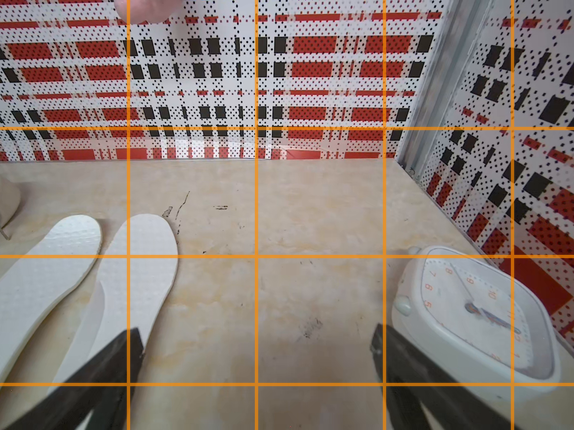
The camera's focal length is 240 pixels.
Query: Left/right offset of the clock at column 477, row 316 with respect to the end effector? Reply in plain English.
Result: Should be 6.1 inches to the right.
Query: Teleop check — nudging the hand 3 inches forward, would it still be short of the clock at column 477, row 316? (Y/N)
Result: N
